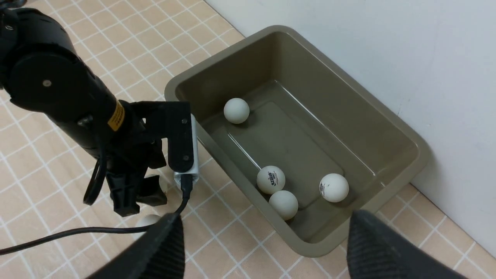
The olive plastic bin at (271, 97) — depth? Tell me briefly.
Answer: Estimated at 58.6 cm.
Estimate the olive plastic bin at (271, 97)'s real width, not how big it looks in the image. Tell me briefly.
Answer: Around 30.1 cm, I'd say.
